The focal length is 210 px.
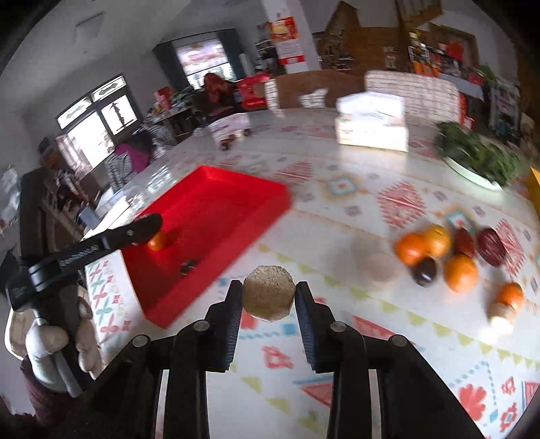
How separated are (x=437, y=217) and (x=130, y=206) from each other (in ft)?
2.187

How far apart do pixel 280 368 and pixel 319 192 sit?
23.1cm

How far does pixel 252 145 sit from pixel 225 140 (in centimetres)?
11.5

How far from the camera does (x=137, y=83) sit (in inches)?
130.52

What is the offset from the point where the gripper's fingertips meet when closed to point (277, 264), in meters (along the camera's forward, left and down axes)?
(0.095, -0.011, -0.003)

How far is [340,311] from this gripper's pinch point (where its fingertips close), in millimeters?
82

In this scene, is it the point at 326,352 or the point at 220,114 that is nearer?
the point at 326,352

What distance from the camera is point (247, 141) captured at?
52.3cm

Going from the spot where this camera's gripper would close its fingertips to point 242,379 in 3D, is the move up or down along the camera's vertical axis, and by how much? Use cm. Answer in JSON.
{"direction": "down", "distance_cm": 9.0}

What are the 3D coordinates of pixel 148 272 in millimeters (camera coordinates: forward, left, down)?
(270, 176, 59)

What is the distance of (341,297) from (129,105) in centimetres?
563.9

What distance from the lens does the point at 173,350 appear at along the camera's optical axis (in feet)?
0.198

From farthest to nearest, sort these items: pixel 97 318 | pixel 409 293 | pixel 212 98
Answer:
1. pixel 212 98
2. pixel 97 318
3. pixel 409 293

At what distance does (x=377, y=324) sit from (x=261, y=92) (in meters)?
2.902

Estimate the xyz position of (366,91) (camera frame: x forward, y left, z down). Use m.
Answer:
(0.631, -0.410, -0.585)

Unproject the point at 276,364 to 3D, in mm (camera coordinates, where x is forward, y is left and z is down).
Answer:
(151, -9, 111)

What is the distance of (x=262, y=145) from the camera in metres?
0.471

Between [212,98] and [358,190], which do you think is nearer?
[358,190]

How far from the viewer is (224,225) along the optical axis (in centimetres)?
29.3

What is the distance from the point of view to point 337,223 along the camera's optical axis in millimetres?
239

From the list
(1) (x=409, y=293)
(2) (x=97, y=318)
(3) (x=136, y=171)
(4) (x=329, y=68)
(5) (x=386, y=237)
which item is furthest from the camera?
(4) (x=329, y=68)

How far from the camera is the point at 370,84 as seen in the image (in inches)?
23.27

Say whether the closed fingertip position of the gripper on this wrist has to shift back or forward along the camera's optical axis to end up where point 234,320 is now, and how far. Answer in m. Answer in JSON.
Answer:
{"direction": "back", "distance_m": 0.042}

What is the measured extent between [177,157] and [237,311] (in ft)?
2.299

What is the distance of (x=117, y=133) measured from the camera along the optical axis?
11.636 feet

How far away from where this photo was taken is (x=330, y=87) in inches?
27.18
